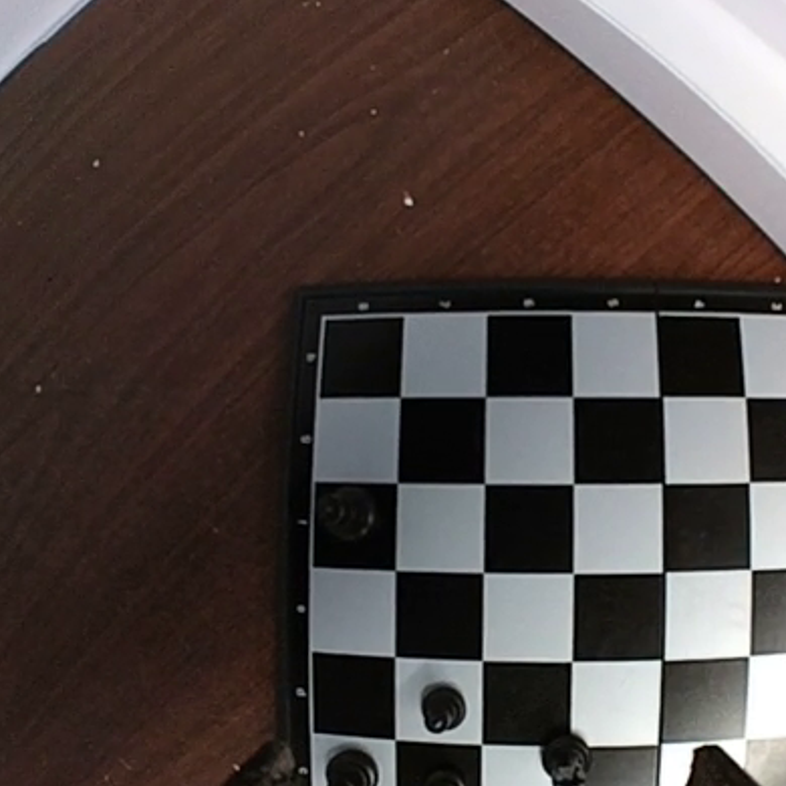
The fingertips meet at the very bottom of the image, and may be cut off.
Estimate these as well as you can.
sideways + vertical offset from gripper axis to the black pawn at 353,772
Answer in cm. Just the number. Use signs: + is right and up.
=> [-5.0, -11.7]
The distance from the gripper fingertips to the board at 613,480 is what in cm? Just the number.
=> 15.5
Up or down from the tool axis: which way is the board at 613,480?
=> down
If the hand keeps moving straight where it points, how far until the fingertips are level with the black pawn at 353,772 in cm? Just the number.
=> 8.8
